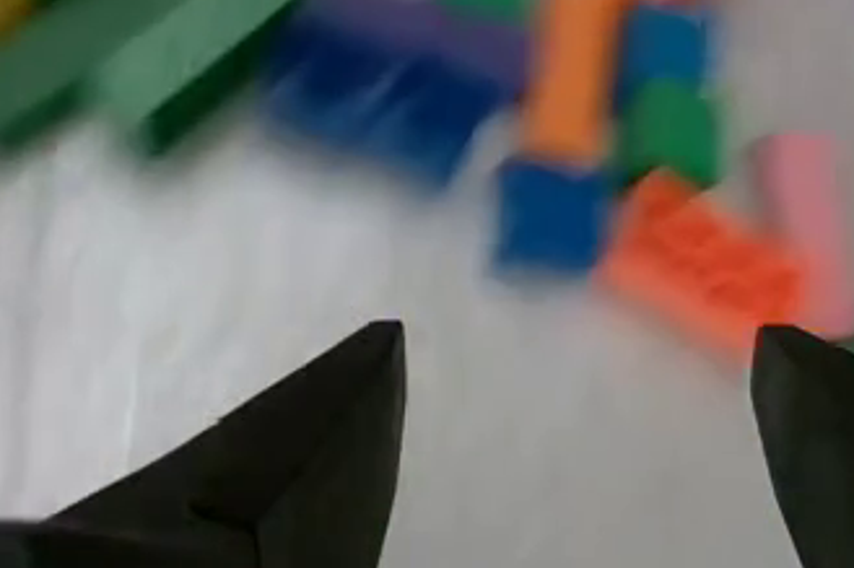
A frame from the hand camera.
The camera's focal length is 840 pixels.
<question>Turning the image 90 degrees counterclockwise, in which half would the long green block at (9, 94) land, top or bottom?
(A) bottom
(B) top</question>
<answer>(A)</answer>
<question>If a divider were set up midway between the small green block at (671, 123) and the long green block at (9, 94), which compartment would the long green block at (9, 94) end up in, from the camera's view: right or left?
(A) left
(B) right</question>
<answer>(A)</answer>
